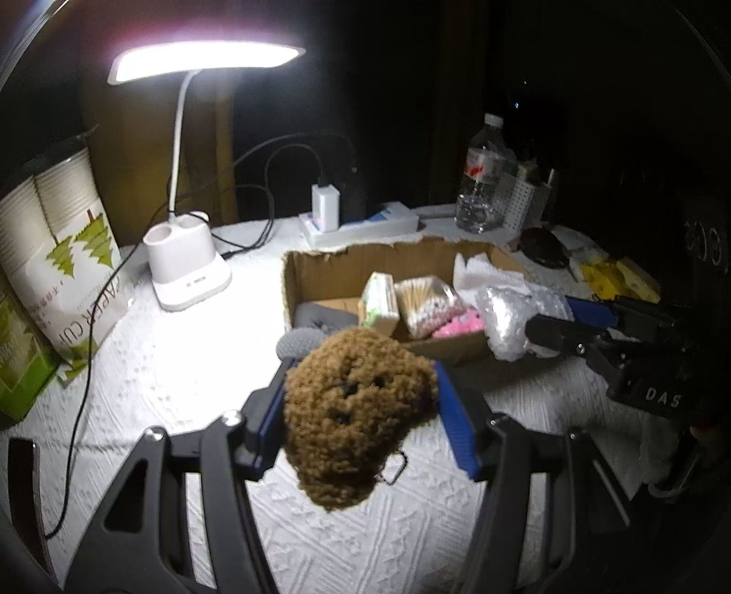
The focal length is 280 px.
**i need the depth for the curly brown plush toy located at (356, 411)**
about 87 millimeters

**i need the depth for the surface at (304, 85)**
about 460 millimeters

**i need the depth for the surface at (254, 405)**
about 86 millimeters

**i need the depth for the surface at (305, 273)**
about 287 millimeters

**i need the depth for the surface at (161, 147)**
about 321 millimeters

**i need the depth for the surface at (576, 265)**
about 423 millimeters

